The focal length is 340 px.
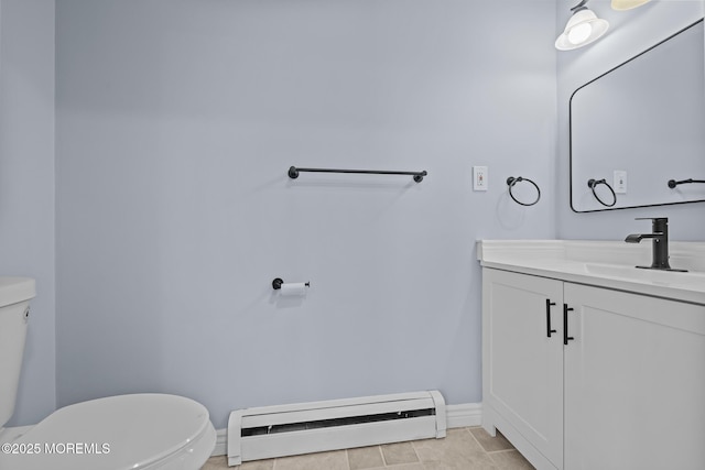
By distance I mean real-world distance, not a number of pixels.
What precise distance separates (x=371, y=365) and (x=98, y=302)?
3.89 ft

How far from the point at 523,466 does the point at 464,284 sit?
2.48ft

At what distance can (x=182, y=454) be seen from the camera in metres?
0.87

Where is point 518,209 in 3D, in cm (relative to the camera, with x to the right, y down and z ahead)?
(83, -13, 169)

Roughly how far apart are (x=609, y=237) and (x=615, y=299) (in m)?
0.69

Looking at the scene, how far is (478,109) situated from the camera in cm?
165

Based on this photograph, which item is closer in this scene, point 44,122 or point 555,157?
point 44,122

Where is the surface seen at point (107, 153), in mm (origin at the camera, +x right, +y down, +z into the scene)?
(-995, -331, 1362)

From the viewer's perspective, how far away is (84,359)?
1355 millimetres

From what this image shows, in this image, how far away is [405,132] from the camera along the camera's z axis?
1.58 metres

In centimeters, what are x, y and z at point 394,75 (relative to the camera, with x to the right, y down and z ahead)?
(20, -75, 157)

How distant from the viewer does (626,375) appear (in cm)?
88

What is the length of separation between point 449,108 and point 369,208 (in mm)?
632

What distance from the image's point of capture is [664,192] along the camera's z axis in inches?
48.8

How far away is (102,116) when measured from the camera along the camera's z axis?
1.36 metres

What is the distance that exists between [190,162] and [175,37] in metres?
0.52

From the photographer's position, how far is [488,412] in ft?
5.10

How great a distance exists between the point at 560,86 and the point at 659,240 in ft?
3.13

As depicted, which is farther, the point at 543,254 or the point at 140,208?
the point at 543,254

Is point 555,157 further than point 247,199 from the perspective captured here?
Yes

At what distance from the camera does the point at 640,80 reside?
1321 mm
